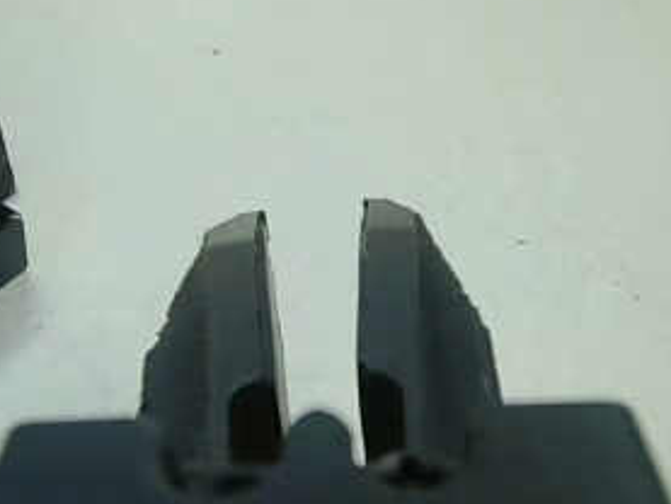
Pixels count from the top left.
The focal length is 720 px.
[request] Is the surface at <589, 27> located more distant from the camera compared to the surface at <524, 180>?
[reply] yep
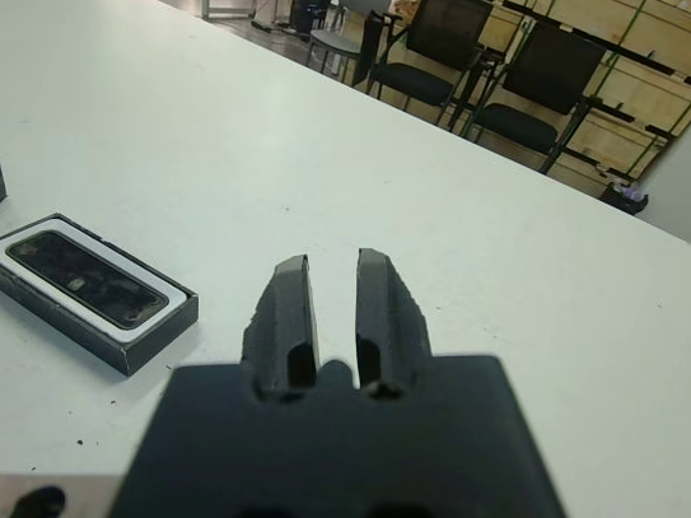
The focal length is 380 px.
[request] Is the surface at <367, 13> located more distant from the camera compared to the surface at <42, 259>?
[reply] yep
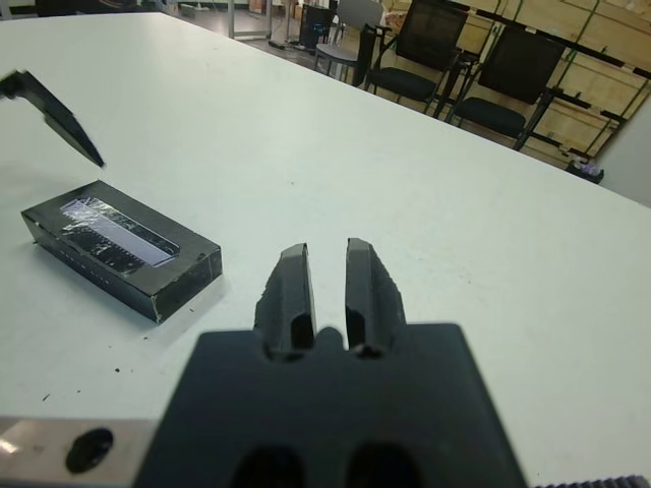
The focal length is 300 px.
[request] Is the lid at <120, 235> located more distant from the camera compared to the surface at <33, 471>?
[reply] yep
